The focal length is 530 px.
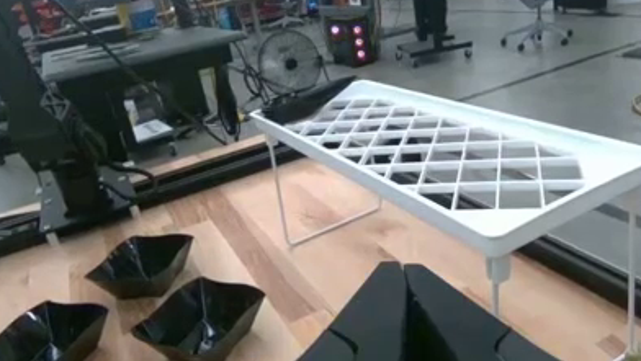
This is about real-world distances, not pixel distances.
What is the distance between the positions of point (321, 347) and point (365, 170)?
288 millimetres

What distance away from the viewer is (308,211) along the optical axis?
2.158 feet

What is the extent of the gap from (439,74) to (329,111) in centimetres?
333.0

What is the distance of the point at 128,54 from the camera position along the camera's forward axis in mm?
1270

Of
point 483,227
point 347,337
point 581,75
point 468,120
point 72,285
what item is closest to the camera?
point 347,337

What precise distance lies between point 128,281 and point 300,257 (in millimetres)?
171

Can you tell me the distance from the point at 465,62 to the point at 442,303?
4.02m

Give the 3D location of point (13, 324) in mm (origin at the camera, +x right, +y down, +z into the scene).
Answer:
(-270, 128, 481)

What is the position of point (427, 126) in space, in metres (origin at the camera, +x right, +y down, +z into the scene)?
(0.088, -0.044, 0.431)

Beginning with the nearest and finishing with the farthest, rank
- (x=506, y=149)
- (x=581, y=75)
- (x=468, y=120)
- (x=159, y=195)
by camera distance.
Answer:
(x=506, y=149) < (x=468, y=120) < (x=159, y=195) < (x=581, y=75)

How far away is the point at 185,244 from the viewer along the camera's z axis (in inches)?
22.22

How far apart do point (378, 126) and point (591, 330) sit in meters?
0.23

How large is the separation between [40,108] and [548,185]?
58.8cm

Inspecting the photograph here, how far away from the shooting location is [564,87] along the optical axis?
3076mm

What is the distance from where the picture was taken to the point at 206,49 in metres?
1.30

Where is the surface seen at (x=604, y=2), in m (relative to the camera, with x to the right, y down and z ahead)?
(2.334, -1.466, 4.232)

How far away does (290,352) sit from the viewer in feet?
1.43

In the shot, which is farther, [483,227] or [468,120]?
[468,120]

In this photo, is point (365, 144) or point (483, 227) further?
point (365, 144)

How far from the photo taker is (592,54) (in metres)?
3.54

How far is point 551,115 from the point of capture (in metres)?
2.70

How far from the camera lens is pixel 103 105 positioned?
118.3 centimetres

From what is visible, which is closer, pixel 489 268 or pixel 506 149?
pixel 489 268
